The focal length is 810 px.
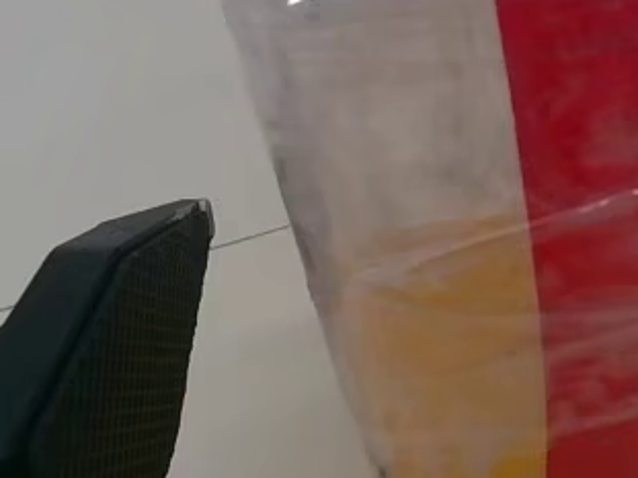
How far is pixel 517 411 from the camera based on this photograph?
73 millimetres

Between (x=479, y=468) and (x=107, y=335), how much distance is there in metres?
0.036

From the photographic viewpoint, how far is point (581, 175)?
77 mm

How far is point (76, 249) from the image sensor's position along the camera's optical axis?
0.265ft

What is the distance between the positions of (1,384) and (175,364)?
0.026m

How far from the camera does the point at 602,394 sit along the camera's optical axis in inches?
2.79

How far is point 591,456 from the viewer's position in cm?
7.4

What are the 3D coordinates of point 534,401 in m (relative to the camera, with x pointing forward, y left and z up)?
(0.072, -0.019, -0.014)

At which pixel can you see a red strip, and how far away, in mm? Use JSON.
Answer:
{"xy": [573, 177], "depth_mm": 76}

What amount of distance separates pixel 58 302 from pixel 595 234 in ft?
0.156

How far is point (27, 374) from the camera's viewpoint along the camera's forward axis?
6.6 centimetres

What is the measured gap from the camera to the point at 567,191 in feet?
0.249

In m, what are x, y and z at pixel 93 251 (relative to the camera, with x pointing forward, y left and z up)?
(0.080, 0.021, -0.001)

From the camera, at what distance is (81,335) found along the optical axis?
70mm
